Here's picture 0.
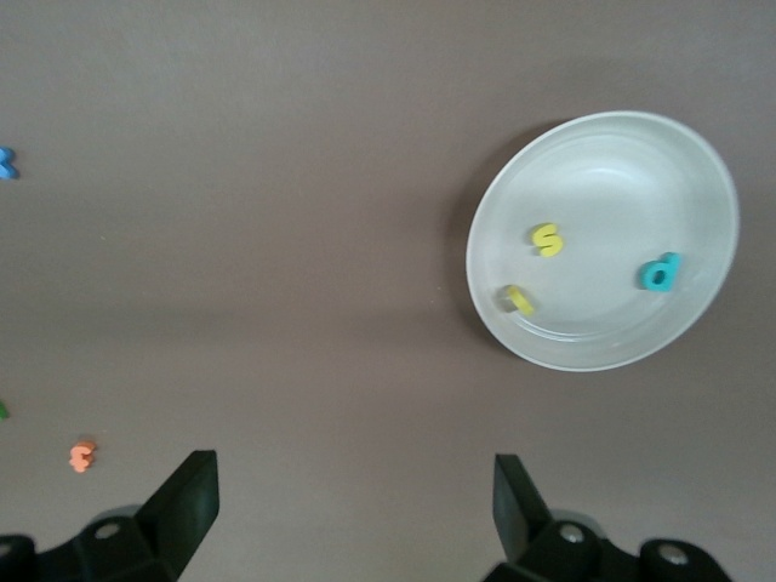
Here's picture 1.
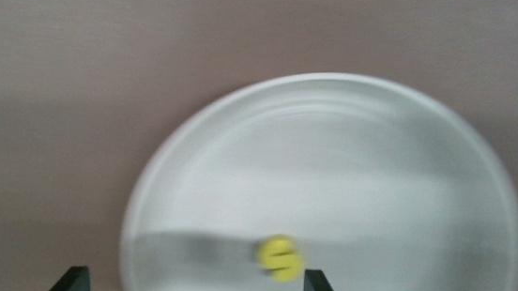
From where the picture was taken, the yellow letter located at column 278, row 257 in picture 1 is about 20.0 cm away.
